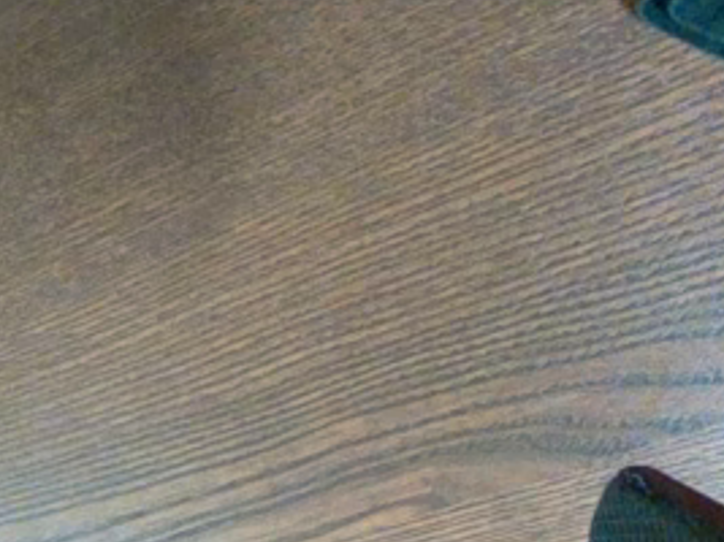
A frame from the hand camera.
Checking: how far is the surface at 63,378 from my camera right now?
9.9in

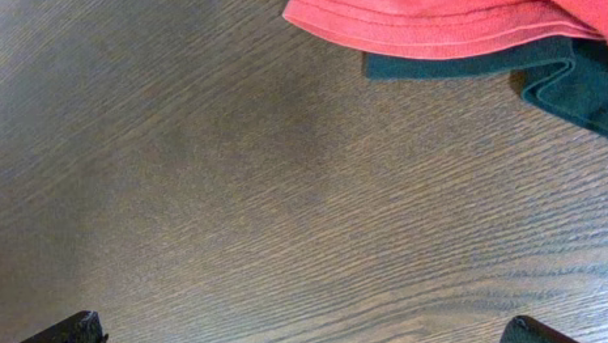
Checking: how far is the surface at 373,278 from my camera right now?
9.0in

